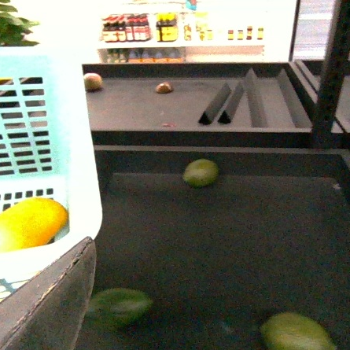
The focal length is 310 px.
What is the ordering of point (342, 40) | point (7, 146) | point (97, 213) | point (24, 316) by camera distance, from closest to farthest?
point (24, 316)
point (97, 213)
point (7, 146)
point (342, 40)

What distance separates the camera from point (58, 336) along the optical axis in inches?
3.14

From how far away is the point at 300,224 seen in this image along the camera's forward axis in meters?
0.67

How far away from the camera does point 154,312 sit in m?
0.50

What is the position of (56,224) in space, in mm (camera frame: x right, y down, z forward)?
(-141, 59, 382)

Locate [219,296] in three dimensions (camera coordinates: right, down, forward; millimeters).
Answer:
(75, 205, 521)

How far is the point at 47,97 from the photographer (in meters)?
0.40

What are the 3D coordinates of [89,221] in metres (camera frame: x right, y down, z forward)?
(-0.062, 0.034, 0.235)

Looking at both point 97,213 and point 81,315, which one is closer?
point 81,315

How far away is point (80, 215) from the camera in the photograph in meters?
0.24

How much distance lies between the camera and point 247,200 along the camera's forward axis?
747mm

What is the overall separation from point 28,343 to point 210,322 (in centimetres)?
46.3

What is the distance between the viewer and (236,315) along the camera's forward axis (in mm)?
486

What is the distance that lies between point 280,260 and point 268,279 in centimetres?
5.6

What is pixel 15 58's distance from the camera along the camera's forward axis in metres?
0.37

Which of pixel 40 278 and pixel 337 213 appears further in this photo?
pixel 337 213

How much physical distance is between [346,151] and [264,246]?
0.37 meters

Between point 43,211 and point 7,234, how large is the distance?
4.4cm

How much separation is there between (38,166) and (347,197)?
2.164ft

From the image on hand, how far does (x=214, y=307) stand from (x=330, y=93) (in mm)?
585

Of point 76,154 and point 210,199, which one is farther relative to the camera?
point 210,199

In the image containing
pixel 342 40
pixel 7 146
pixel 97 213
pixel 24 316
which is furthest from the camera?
pixel 342 40

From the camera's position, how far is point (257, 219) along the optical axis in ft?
2.27
